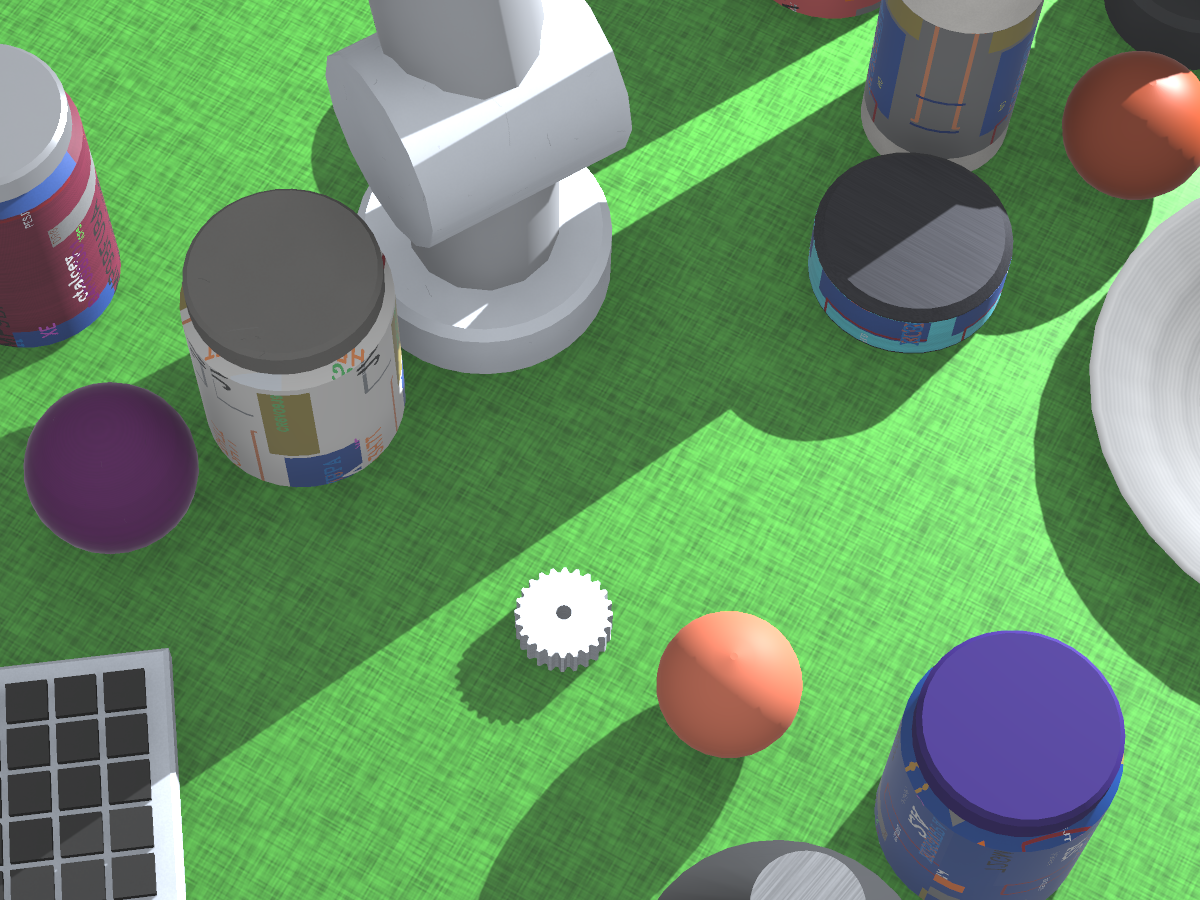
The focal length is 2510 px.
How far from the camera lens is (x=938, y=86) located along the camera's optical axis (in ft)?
3.470

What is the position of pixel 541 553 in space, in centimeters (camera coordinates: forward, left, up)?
(103.0, 2.4, -4.3)

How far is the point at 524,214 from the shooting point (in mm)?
1004

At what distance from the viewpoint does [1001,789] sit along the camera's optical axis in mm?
874

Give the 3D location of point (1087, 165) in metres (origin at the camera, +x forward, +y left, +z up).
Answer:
(1.082, -0.210, 0.123)

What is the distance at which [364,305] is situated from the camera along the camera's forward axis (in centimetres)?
95.6

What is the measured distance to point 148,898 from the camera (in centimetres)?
94.6

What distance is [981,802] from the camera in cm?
87.1

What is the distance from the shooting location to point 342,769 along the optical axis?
3.232 feet

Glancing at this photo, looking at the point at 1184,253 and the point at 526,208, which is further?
the point at 1184,253

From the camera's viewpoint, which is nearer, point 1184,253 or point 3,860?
point 3,860

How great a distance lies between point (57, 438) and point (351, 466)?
122 millimetres

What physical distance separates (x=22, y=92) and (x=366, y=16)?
0.716 ft

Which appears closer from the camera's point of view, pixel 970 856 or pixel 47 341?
pixel 970 856

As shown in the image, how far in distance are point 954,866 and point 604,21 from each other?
0.442 m

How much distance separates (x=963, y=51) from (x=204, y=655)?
396 mm

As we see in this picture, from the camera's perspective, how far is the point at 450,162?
939 mm
